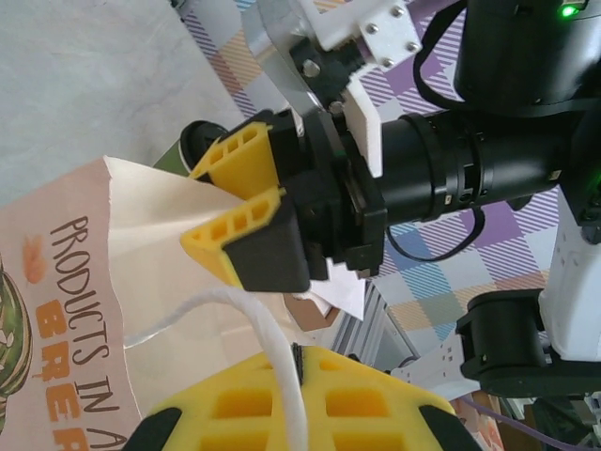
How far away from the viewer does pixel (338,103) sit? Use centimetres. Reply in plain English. The distance from the camera to pixel (338,103) is 14.9 cm.
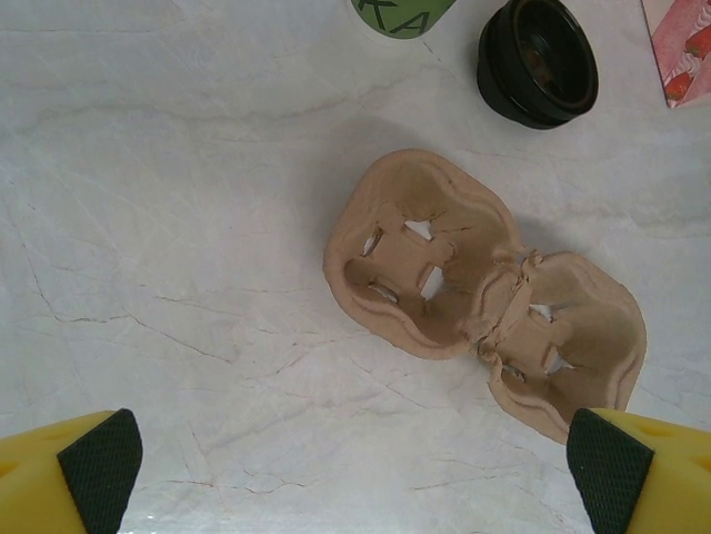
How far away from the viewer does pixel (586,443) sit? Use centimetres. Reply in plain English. The distance from the camera to pixel (586,443) is 8.8 cm.
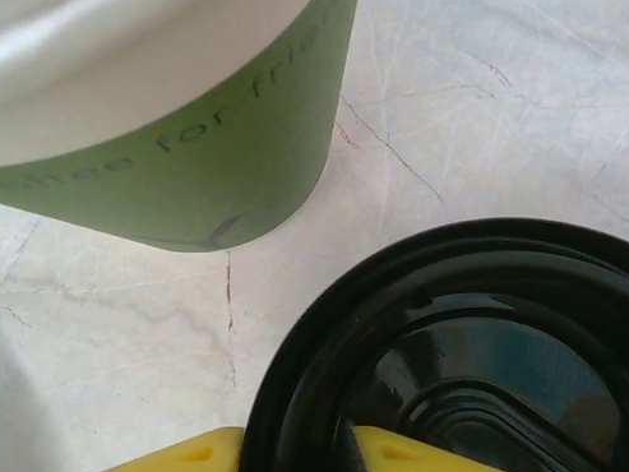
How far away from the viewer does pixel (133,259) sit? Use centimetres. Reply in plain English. The distance from the camera to pixel (133,259) is 13.8 cm.
